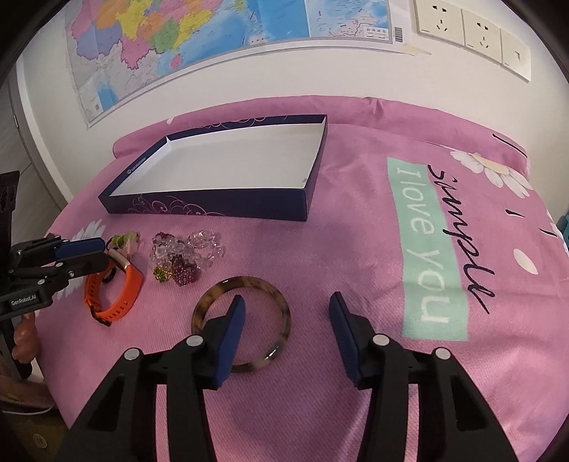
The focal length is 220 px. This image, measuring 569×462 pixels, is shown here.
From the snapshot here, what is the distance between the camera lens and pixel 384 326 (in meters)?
0.110

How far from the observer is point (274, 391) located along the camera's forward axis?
3.82 inches

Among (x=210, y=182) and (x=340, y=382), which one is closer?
(x=340, y=382)

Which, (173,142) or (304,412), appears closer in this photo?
(304,412)

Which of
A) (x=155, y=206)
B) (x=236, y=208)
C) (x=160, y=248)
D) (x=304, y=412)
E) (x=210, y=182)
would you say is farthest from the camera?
(x=210, y=182)

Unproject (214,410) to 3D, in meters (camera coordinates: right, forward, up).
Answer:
(-0.040, 0.091, -0.092)

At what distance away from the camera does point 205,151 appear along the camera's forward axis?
0.300 meters

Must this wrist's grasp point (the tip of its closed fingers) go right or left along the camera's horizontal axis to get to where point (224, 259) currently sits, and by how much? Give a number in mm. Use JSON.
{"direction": "left", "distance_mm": 48}

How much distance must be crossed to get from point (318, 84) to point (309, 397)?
1.359 ft

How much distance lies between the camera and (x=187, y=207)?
0.194 m

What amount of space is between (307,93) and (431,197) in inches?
11.17

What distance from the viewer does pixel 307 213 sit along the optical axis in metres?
0.169

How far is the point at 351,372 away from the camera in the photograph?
0.071m

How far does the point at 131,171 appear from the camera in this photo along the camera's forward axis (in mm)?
273

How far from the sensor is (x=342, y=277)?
0.136 m

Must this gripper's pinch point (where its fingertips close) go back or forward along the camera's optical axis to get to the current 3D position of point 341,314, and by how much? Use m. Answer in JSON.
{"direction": "back", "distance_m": 0.034}

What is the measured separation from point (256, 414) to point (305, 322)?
61mm

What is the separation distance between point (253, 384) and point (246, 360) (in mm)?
15

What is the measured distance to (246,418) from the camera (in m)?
0.088

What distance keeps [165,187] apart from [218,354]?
0.830 ft

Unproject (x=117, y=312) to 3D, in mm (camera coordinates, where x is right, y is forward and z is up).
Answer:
(-135, 129, -53)

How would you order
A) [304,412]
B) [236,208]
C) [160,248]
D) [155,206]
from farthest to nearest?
[155,206] → [236,208] → [160,248] → [304,412]

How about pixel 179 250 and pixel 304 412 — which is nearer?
pixel 304 412

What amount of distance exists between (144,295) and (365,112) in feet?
1.272

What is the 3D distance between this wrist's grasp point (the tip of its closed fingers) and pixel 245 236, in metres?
0.071

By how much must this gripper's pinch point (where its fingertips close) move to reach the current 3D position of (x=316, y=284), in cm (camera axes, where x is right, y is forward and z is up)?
(1.8, 0.7, 1.2)

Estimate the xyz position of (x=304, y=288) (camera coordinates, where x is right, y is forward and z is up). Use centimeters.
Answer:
(1.1, 13.6, -2.7)
